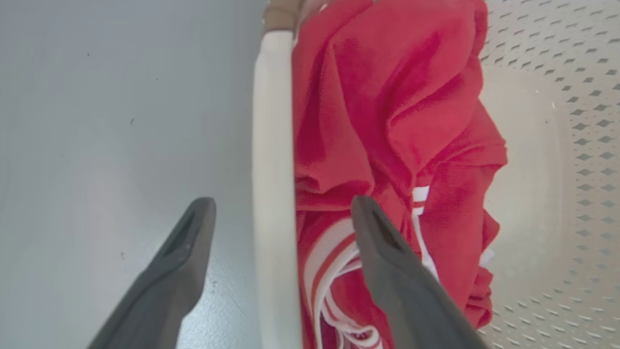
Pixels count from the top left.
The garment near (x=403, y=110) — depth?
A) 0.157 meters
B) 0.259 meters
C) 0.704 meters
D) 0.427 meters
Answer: A)
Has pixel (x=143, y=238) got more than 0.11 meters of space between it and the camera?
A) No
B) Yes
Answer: B)
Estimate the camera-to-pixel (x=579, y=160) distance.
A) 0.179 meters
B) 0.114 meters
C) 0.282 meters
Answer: C)
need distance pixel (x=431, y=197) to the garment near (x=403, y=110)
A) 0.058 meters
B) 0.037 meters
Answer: A)
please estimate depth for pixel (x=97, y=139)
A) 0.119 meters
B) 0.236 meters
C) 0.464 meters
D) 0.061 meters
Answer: B)
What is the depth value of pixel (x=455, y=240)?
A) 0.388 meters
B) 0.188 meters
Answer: B)
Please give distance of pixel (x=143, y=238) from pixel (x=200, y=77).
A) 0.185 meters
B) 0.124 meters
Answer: B)
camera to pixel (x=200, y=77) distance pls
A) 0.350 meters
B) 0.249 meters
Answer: B)
